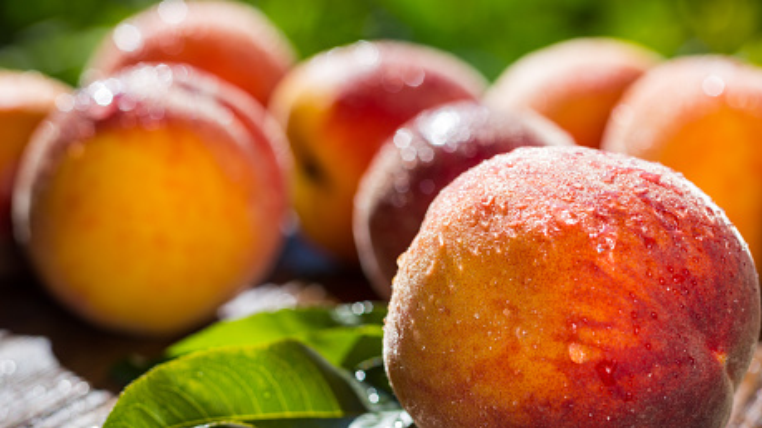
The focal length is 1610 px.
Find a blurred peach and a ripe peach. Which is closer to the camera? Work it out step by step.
Blurred peach: pixel (153, 198), depth: about 42.0 cm
Ripe peach: pixel (571, 322), depth: about 29.8 cm
Compare the depths: 29.8 < 42.0
Closer: ripe peach
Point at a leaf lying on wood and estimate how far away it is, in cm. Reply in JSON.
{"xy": [258, 390], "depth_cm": 34.0}
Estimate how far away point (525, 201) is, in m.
0.310
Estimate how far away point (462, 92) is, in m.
0.490
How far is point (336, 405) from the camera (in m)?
0.348
